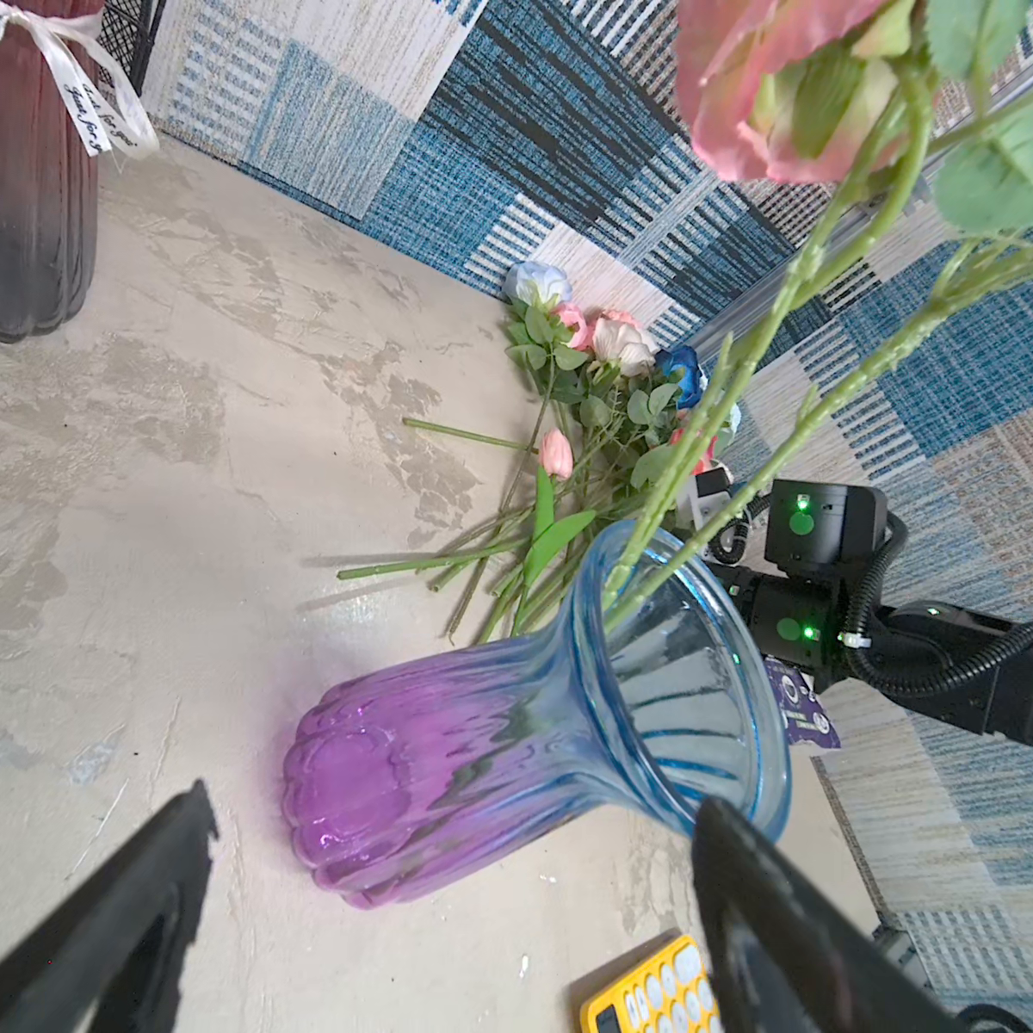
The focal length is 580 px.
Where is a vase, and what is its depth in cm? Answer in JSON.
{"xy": [460, 751], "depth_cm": 21.9}
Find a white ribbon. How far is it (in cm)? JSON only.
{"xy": [98, 134], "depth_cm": 24.0}
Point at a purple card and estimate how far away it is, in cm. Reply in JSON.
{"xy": [804, 712], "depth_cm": 67.2}
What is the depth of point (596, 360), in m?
0.72
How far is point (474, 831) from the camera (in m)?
0.22
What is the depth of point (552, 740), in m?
0.19
